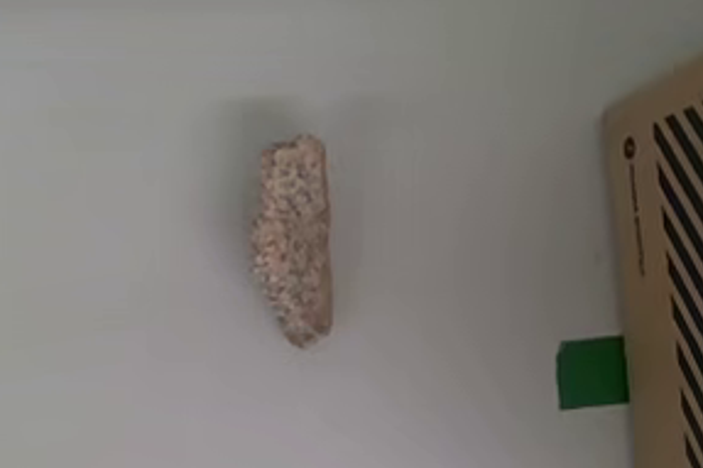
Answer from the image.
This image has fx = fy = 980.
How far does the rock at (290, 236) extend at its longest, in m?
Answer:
0.067 m.
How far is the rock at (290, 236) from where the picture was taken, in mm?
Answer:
314 mm.
